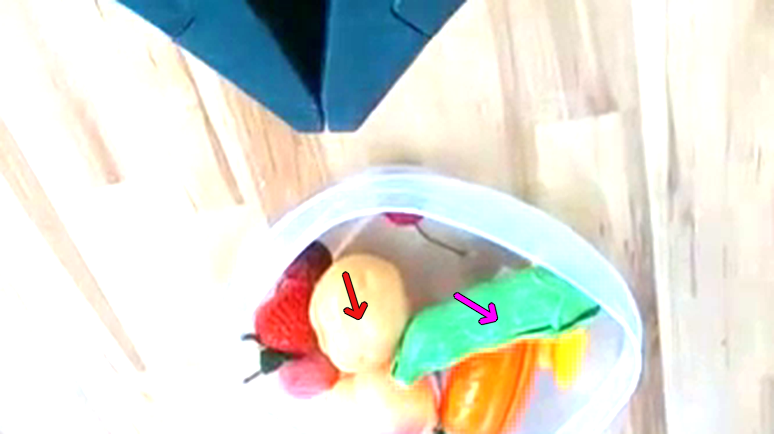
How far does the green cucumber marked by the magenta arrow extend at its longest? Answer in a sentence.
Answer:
Based on the photo, the length of the green cucumber marked by the magenta arrow is estimated at 8.7 cm.
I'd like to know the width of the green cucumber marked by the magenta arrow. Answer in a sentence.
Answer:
Width-wise, the green cucumber marked by the magenta arrow comes in at 3.1 cm.
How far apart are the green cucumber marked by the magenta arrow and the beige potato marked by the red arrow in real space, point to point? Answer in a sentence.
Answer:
Going straight from the green cucumber marked by the magenta arrow to the beige potato marked by the red arrow covers 6.0 cm.
